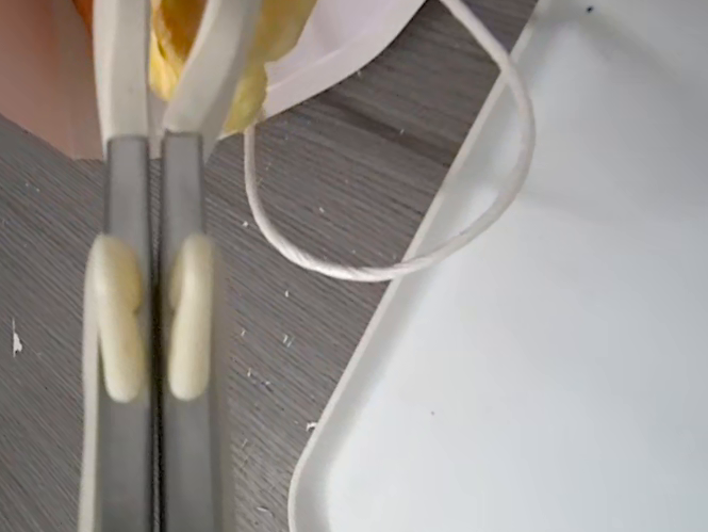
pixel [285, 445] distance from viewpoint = 0.29m
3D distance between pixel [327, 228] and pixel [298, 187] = 0.02m
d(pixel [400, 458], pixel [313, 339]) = 0.06m
